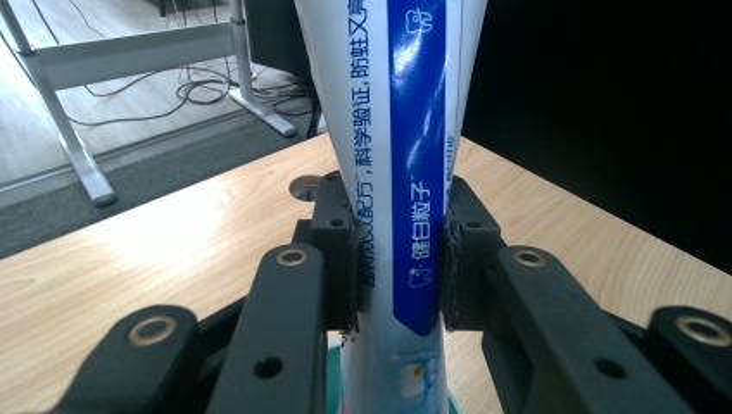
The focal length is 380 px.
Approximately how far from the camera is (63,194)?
122.9 centimetres

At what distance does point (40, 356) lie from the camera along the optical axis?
10.35 inches

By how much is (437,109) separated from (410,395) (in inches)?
2.86

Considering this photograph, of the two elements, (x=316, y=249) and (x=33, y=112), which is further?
(x=33, y=112)

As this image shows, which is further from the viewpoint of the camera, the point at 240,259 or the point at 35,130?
the point at 35,130

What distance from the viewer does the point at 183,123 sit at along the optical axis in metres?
1.623

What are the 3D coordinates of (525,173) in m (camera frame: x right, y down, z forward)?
(0.214, -0.043, 0.493)

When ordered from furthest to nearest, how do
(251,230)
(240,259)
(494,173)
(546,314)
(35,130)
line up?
(35,130) > (494,173) > (251,230) > (240,259) > (546,314)

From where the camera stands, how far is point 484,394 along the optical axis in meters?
0.271

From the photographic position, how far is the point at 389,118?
0.080 meters

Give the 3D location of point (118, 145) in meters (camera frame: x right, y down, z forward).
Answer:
(-0.963, -0.237, 1.453)

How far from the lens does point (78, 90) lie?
1.728 m

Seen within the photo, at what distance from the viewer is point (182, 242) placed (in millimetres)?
352

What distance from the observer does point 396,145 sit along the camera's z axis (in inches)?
3.23

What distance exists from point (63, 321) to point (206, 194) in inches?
6.68

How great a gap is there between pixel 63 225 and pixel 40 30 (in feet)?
5.280

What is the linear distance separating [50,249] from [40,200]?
1.153 meters
